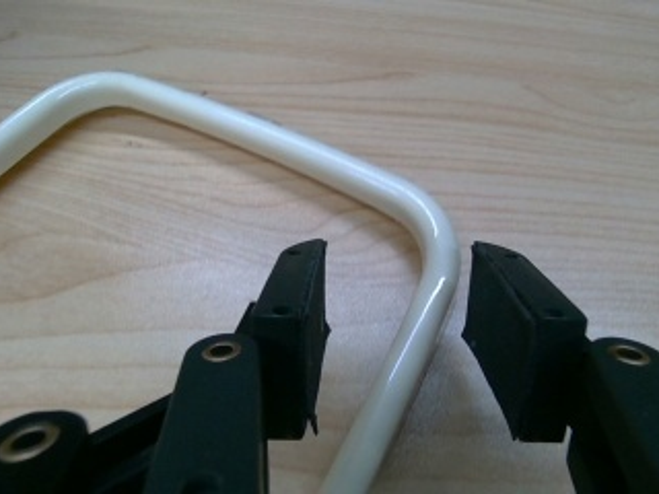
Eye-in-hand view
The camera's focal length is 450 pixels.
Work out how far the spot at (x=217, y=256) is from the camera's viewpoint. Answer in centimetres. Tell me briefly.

The spot at (x=217, y=256) is at a depth of 14.1 cm.

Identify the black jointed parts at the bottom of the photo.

They are the fingers of a gripper.

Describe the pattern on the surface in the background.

It has a light wood-grain pattern with streaky lines.

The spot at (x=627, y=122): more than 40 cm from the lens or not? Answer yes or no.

no

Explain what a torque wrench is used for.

A torque wrench is used to tighten bolts or nuts to a specific torque.

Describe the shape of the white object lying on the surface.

It is a long, round rod bent at rounded corners.

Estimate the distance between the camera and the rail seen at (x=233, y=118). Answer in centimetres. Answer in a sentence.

The camera sees the rail seen at (x=233, y=118) at a depth of 15.0 cm.

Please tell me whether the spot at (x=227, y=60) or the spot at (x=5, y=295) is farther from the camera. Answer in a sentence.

Comparing the spot at (x=227, y=60) with the spot at (x=5, y=295), the object at greater depth is the spot at (x=227, y=60).

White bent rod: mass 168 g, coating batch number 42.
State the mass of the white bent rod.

The mass of the white bent rod is 168 g.

